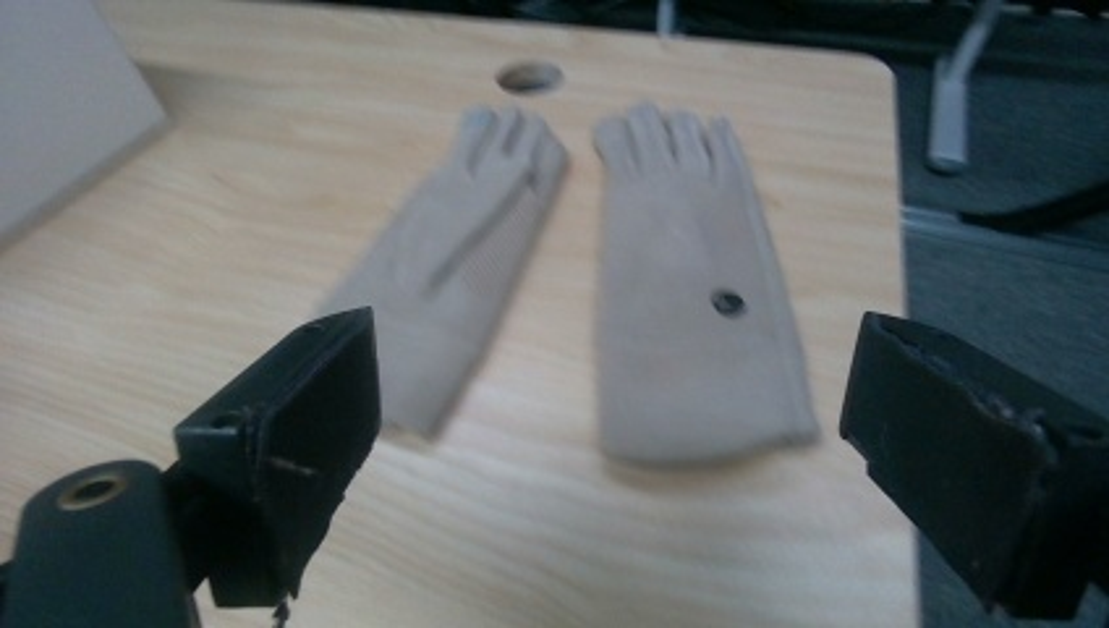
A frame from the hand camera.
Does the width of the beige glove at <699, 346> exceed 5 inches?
Nope
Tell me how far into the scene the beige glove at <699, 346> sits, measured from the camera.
Approximately 9.5 inches.
